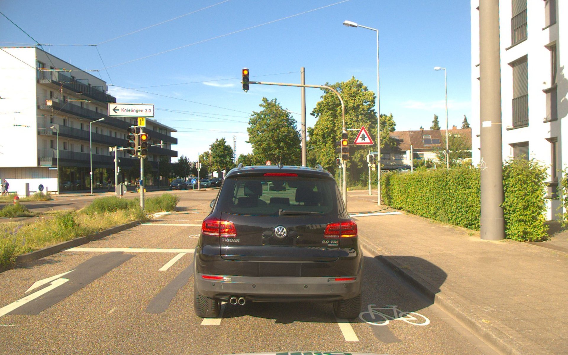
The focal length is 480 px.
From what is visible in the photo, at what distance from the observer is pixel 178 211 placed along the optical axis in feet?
72.0

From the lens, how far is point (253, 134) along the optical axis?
7024cm

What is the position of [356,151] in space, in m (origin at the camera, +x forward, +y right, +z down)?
(49.37, 7.02, -2.29)

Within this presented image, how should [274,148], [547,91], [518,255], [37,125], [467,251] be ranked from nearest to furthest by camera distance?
[518,255]
[467,251]
[547,91]
[37,125]
[274,148]

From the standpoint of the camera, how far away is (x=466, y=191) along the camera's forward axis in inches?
510

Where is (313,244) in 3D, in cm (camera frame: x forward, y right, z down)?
(468, 25, 65)

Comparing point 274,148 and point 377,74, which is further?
point 274,148

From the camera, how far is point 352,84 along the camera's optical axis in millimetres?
52402

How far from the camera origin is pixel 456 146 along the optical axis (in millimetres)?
61684

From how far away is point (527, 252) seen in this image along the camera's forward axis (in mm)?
8828

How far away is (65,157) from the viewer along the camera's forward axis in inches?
2446

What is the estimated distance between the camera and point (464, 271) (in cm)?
738

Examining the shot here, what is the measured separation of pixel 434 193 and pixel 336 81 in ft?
165

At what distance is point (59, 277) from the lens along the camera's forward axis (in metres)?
7.28

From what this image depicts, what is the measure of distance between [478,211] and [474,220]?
37 centimetres

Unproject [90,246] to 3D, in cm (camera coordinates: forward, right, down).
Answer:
(1048, -435, 151)

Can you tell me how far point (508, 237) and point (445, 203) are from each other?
359cm

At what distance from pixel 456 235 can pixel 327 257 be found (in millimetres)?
8161

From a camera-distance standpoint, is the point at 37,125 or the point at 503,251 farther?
the point at 37,125

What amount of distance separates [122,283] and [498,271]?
5597 mm

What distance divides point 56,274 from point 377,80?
18912 millimetres

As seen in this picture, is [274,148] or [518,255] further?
[274,148]

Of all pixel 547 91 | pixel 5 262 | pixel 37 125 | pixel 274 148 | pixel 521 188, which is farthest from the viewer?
pixel 274 148
